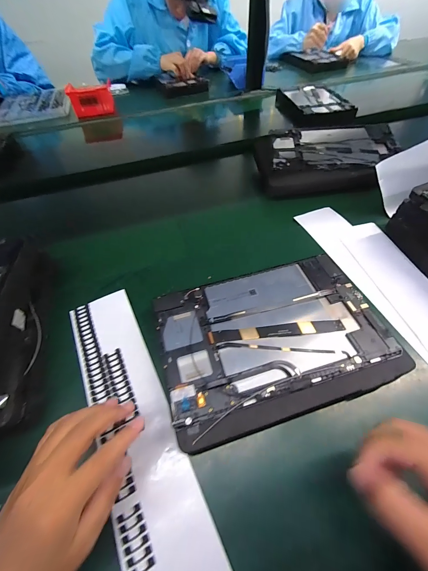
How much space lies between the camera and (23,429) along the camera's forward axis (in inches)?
9.30

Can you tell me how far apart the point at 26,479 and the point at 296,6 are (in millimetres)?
1670

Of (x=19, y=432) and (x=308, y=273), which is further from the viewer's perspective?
(x=308, y=273)

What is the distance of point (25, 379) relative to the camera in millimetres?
255

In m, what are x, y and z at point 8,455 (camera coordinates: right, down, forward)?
(-0.190, 0.157, 0.230)

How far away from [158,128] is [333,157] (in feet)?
3.321

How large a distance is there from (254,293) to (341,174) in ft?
1.034

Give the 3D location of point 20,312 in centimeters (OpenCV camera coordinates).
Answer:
(-22.2, 3.1, 28.7)

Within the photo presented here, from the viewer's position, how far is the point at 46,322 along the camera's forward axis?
30.2cm

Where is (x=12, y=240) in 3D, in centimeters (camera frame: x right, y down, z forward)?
(-23.9, -5.3, 29.7)

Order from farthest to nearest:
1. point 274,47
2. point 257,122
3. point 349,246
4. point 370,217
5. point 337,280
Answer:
point 274,47
point 257,122
point 370,217
point 349,246
point 337,280

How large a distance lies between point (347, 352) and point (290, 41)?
131.8 centimetres

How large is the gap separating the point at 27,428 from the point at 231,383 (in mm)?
200

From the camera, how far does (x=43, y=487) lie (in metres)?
0.160

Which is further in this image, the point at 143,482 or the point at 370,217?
the point at 370,217

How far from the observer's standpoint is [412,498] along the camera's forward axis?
14.0cm

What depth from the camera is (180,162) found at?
3.241 feet

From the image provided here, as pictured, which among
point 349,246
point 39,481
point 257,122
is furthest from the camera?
point 257,122

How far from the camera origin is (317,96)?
74.0 centimetres

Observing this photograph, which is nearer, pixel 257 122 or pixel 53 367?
pixel 53 367

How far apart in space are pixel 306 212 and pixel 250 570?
1.461 feet

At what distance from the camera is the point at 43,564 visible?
0.484ft

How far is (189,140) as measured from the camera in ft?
4.141
